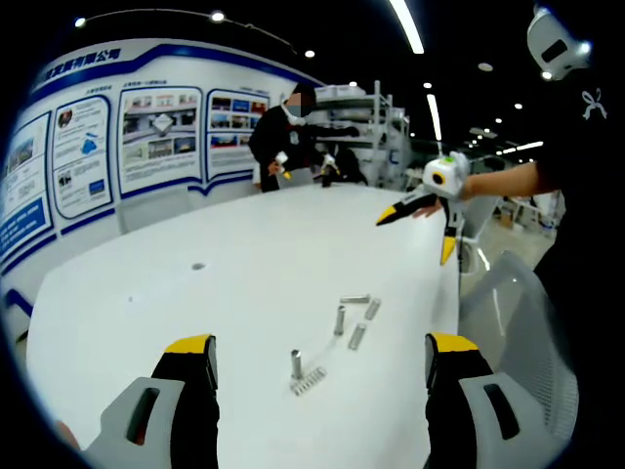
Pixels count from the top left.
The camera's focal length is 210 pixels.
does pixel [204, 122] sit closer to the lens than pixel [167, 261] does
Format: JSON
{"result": false}
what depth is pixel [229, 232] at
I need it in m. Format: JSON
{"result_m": 0.71}
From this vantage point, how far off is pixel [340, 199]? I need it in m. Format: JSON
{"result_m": 1.24}
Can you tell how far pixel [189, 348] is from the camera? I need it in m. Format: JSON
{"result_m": 0.08}
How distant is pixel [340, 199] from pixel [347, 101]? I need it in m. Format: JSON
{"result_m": 1.90}
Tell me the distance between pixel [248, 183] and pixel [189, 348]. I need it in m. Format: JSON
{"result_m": 2.75}
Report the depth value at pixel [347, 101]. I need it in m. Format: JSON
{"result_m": 2.27}
